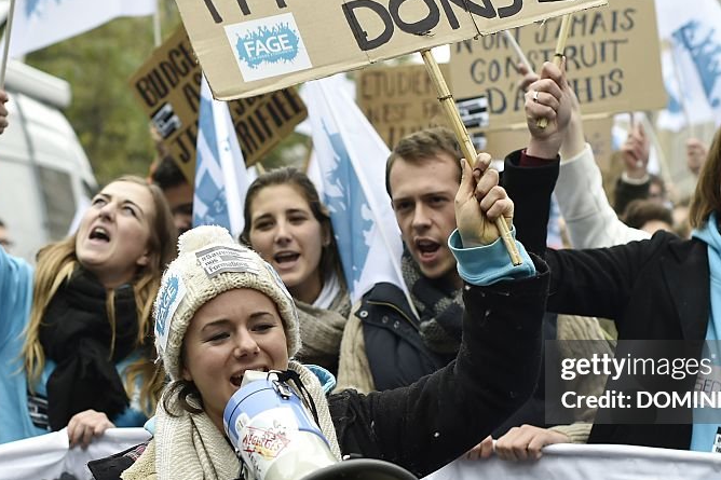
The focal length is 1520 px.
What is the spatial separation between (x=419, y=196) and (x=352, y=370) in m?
0.51

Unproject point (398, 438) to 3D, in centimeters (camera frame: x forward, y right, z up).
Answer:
(286, 7, -37)

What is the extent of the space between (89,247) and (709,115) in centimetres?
507

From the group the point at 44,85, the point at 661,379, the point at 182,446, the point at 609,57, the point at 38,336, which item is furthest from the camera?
the point at 44,85

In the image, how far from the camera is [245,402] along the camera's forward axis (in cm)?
246

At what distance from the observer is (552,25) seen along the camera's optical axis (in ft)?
22.5

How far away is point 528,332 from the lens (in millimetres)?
2752

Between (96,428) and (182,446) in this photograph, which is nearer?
(182,446)

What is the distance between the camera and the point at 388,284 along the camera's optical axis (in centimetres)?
423

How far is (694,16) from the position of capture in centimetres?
819

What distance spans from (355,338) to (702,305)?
95 cm

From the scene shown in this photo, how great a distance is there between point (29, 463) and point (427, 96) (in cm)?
357

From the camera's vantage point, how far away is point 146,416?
432 cm

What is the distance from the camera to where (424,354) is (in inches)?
156

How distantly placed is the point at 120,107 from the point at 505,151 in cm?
1780

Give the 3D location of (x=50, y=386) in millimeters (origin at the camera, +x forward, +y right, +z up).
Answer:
(4405, -886, -420)

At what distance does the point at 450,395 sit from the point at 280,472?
0.58 metres

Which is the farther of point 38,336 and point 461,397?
point 38,336

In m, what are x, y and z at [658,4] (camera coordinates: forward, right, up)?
(8.31, 1.64, 1.29)

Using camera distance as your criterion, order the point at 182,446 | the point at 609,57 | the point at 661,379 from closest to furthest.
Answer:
the point at 182,446 < the point at 661,379 < the point at 609,57

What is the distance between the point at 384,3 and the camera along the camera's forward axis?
314 cm

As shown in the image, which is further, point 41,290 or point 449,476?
point 41,290

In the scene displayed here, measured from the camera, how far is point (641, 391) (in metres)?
3.69
